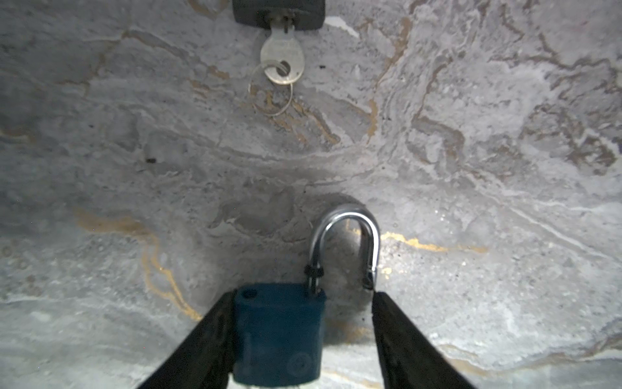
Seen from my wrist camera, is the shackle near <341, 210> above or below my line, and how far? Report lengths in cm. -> 3.6 centimetres up
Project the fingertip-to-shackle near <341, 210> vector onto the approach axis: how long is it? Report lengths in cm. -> 1.6 centimetres
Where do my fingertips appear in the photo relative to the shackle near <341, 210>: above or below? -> below
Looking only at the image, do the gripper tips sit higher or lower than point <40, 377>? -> higher
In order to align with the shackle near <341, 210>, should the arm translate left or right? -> right
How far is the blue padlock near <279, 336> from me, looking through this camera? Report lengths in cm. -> 8.3 centimetres
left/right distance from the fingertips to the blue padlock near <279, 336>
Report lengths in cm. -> 0.9 centimetres left
